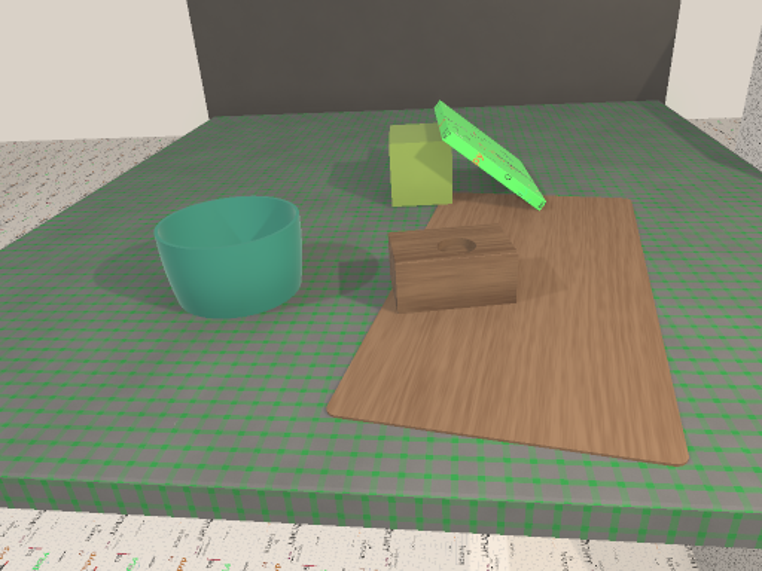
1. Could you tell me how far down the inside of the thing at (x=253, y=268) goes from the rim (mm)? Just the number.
61
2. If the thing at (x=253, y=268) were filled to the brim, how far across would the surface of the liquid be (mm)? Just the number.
110
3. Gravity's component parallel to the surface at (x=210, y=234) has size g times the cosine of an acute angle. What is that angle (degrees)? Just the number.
5
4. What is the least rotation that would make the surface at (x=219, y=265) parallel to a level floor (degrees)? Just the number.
88
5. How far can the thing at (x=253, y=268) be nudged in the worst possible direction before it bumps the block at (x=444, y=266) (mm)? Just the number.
72
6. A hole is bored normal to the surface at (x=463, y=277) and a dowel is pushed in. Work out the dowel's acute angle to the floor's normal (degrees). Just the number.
90
